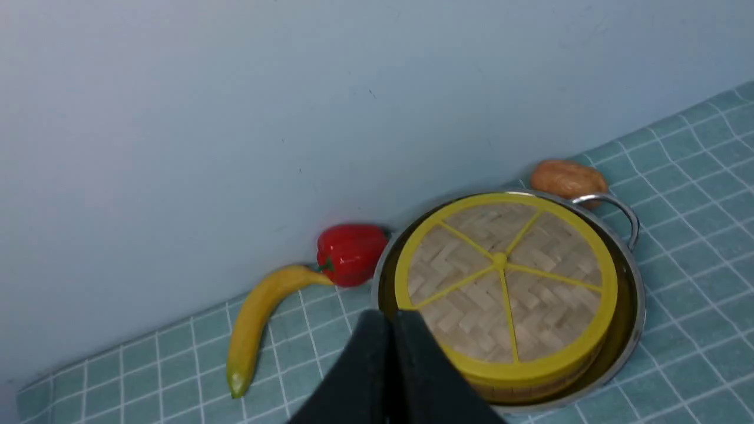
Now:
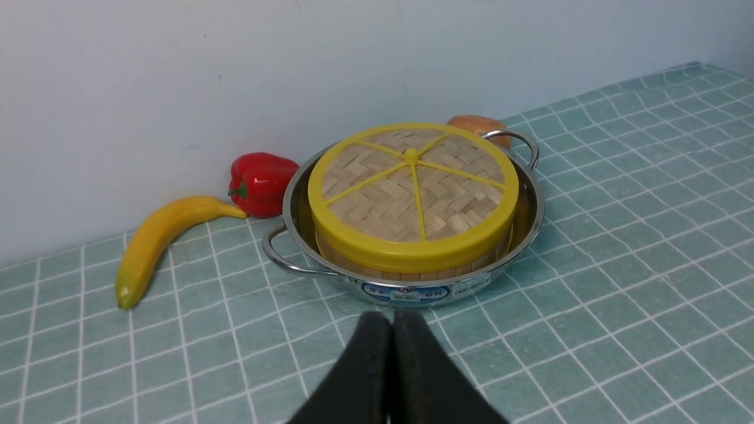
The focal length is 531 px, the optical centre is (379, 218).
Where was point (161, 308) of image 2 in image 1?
[269, 394]
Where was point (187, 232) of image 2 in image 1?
[282, 303]
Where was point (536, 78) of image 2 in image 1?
[636, 101]
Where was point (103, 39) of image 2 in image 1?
[189, 168]
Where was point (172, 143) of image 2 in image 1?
[261, 232]
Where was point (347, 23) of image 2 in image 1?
[425, 100]
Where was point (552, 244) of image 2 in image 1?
[651, 322]
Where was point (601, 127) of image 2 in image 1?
[712, 154]
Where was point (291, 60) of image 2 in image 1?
[369, 144]
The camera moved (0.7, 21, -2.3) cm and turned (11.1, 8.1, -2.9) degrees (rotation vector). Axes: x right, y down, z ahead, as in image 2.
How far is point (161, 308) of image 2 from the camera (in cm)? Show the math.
In image 1: (269, 394)
Lens distortion: small
With the camera's turn undone = (269, 394) rotated by (-11.1, -8.1, 2.9) degrees = (160, 520)
Disparity in y = 520 - 308 = 212 px
Pixels from centre = 520 - 218 = 302 px
Depth = (focal length * move down - pixels from centre * move ahead) / disparity = (531 * 21 - 302 * (-2.3)) / 212 = (11151 - (-694.6)) / 212 = 11845.6 / 212 = 55.9 cm
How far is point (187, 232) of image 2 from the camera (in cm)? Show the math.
In image 1: (282, 303)
Lens distortion: small
With the camera's turn undone = (282, 303) rotated by (-11.1, -8.1, 2.9) degrees = (187, 411)
Disparity in y = 411 - 232 = 179 px
Pixels from centre = 411 - 218 = 193 px
Depth = (focal length * move down - pixels from centre * move ahead) / disparity = (531 * 21 - 193 * (-2.3)) / 179 = (11151 - (-443.9)) / 179 = 11594.9 / 179 = 64.8 cm
